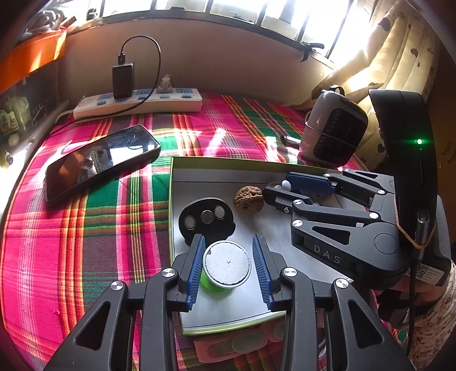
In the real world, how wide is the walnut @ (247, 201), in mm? Approximately 29 millimetres.
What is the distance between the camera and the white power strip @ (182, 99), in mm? It's roughly 277 millimetres from the lens.
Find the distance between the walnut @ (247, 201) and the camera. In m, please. 0.167 metres, roughly.
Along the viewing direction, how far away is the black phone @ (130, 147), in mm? It's about 188 millimetres away.
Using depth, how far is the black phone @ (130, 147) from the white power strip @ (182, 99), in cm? Close to 14.8 centimetres.
